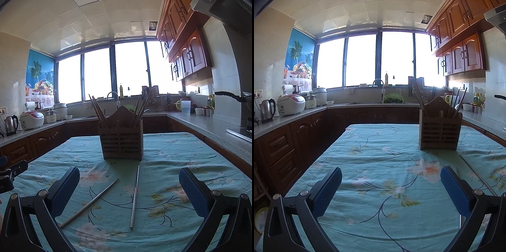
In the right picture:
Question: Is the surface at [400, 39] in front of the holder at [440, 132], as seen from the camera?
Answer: no

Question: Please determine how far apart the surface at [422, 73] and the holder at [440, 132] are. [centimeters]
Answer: approx 195.4 centimeters

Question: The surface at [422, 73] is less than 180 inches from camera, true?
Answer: yes

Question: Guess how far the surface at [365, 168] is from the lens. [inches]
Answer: It's about 11.6 inches away.

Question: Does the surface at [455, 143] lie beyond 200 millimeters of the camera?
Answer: yes

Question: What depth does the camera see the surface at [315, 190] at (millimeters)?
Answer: Its depth is about 65 millimeters.

